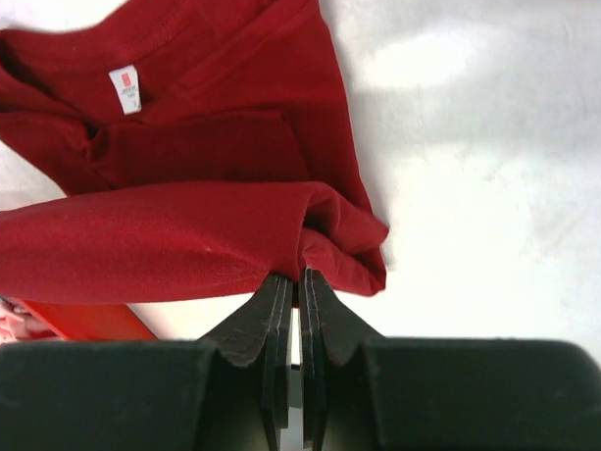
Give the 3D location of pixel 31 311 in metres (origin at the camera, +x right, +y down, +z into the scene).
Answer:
(-0.253, 0.081, 0.358)

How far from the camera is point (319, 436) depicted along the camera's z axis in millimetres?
69

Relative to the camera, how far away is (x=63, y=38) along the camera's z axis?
223mm

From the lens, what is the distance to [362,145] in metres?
0.228

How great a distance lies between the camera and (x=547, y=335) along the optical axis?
12.35 inches

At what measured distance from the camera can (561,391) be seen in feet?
0.100

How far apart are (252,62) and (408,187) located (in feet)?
0.390

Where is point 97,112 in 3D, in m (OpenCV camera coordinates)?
(-0.137, -0.077, 0.257)

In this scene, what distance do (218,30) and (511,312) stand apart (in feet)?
0.949

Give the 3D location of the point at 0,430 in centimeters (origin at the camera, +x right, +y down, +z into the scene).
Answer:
(-2.2, 1.5, 2.9)

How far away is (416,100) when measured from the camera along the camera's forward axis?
0.200 meters

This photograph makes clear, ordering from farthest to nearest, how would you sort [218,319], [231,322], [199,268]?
[218,319]
[199,268]
[231,322]

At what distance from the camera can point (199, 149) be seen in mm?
252

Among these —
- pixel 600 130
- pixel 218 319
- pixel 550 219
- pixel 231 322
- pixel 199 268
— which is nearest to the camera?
pixel 231 322

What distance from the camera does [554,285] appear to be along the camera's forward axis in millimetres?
272

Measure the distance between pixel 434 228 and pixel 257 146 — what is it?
0.130 meters

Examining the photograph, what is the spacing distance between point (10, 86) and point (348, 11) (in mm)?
229

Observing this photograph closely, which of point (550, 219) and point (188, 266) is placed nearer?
point (188, 266)

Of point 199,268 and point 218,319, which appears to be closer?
point 199,268

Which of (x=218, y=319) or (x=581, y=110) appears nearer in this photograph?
(x=581, y=110)

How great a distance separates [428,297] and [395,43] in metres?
0.207

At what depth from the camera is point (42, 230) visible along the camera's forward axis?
178mm
